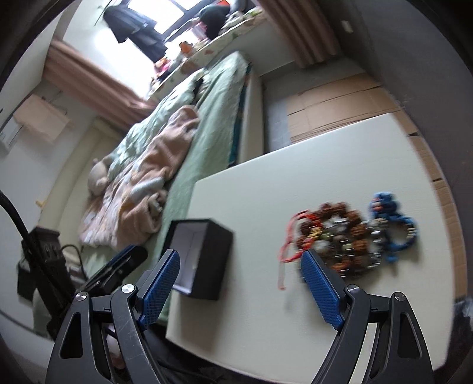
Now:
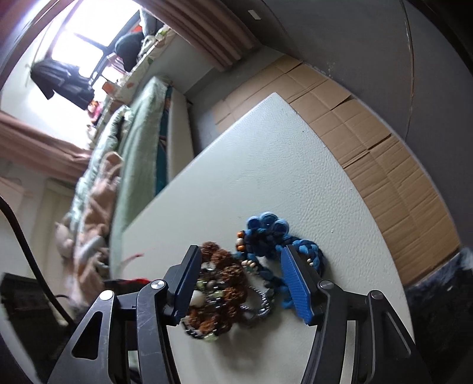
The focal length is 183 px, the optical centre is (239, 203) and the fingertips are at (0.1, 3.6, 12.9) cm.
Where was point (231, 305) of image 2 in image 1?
[358, 255]
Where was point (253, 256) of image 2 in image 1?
[387, 216]
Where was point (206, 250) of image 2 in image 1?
[340, 209]
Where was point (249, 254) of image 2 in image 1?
[384, 213]
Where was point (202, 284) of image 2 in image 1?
[329, 237]
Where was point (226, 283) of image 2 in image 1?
[356, 237]
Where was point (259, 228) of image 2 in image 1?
[385, 200]
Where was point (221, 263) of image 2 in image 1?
[354, 221]
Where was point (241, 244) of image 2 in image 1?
[378, 205]
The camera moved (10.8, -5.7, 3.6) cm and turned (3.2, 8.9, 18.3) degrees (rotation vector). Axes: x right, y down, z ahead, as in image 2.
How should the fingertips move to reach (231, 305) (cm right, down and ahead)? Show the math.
In image 1: (358, 255)
Lens distortion: too large to triangulate
Estimated depth ≈ 13.0 cm
Right of the camera ≈ -0.7 cm
Down from the camera ≈ 8.2 cm
Offset = (right, down, depth) − fingertips = (-0.7, 8.2, 13.0) − (0.1, 3.6, 12.9) = (-0.8, 4.6, 0.1) cm
Would closing now pinch that exact spot? no
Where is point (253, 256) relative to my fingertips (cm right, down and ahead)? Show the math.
In image 1: (387, 216)
Lens distortion: too large to triangulate
Estimated depth ≈ 12.8 cm
Right of the camera ≈ 1.0 cm
Down from the camera ≈ 3.9 cm
Offset = (right, down, depth) − fingertips = (1.0, 3.9, 12.8) − (0.1, 3.6, 12.9) = (0.9, 0.3, -0.1) cm
Would closing now pinch that exact spot? yes
